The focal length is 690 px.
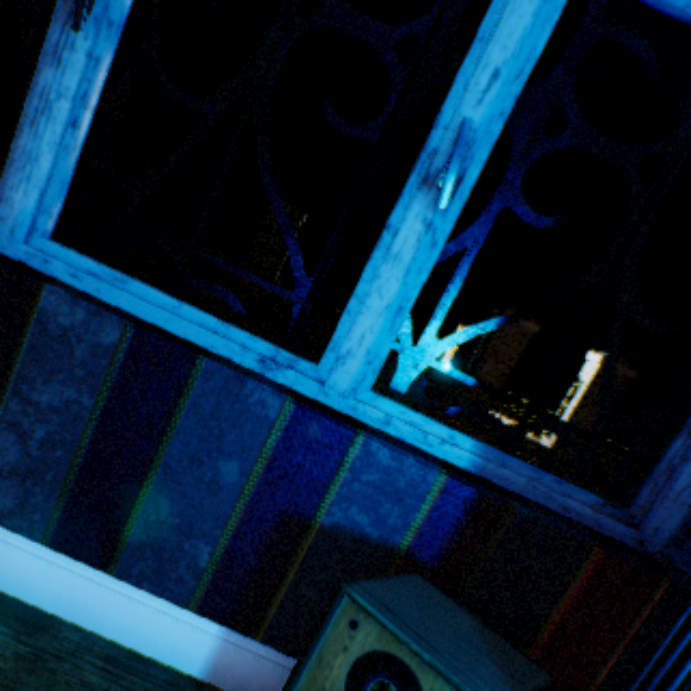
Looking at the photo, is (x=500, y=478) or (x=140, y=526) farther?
(x=500, y=478)

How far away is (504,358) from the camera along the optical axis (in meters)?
15.8

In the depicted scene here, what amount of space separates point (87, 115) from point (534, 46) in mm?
1008

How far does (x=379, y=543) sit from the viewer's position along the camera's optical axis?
5.36ft

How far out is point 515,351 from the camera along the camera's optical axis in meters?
15.8

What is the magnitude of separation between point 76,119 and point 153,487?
877 millimetres

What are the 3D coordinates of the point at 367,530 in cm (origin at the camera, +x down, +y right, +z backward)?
(46, 5, -163)

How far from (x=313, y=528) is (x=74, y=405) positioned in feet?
2.11

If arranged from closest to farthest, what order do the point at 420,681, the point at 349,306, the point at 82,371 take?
the point at 420,681, the point at 82,371, the point at 349,306

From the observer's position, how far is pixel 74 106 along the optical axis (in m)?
1.63

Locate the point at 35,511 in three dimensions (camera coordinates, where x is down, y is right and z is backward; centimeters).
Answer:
(42, -78, -160)

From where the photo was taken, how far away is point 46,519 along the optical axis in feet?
5.27

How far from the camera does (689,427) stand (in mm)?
1753

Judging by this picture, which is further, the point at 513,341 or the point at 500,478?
the point at 513,341

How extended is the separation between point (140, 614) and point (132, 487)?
13.3 inches

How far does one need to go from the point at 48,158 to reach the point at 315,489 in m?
0.99

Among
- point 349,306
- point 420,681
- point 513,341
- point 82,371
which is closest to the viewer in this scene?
point 420,681

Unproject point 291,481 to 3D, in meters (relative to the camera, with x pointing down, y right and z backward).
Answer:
(0.33, -0.13, -1.61)

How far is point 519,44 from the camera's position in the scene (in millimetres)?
1621

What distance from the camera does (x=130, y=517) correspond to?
1.61 meters

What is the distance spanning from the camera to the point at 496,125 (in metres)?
1.67

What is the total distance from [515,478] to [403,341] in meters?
0.49

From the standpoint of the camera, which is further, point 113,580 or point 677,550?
point 677,550
